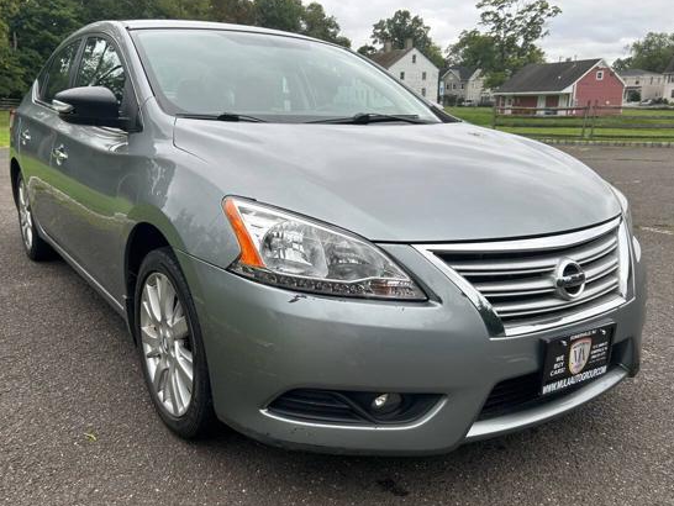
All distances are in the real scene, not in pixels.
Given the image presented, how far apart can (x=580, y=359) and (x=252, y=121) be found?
5.02 feet

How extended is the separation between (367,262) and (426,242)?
183 millimetres

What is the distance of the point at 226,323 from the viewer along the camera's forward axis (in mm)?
1833

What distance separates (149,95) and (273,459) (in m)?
1.54

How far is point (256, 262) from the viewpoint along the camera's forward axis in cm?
178

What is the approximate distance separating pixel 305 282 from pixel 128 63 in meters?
1.63

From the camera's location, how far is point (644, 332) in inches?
136

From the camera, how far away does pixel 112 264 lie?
8.77ft

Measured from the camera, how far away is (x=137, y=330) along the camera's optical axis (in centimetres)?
252

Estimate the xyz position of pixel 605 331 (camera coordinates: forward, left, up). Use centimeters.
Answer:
(202, -87, -26)

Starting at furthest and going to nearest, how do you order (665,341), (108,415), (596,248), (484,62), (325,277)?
1. (484,62)
2. (665,341)
3. (108,415)
4. (596,248)
5. (325,277)

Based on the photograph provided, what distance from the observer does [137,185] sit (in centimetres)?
235

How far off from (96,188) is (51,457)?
118cm

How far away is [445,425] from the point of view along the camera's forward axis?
1798 millimetres

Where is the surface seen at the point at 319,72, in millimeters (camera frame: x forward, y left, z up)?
(3221, 94, 939)

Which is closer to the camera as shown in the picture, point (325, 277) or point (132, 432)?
point (325, 277)

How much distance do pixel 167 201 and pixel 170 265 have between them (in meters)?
0.23

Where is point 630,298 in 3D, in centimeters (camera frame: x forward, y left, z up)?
(215, -102, -16)

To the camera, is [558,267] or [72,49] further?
[72,49]

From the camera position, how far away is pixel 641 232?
597 cm

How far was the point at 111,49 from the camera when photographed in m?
3.07

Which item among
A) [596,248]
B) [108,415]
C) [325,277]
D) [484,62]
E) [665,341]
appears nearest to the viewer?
[325,277]
